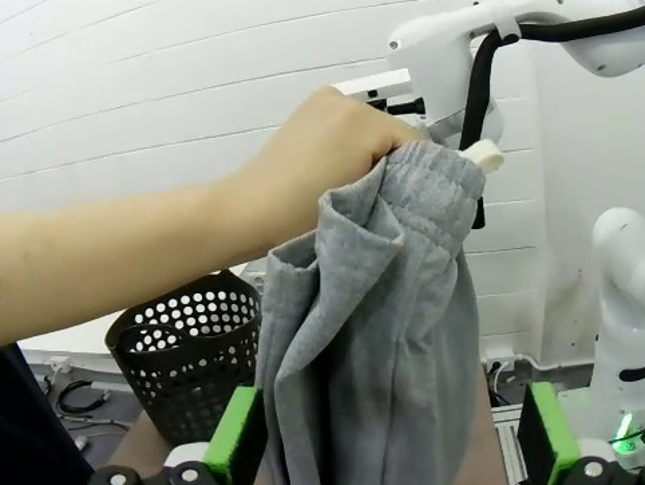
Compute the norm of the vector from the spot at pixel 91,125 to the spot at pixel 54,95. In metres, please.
0.25 meters
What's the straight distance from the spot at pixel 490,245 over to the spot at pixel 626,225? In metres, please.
1.22 meters
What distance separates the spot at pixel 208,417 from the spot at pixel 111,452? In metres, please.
1.40 meters
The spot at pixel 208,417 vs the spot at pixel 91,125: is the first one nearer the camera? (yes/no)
yes
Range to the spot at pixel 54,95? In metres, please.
1.85 meters
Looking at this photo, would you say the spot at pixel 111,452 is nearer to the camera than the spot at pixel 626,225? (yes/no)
no
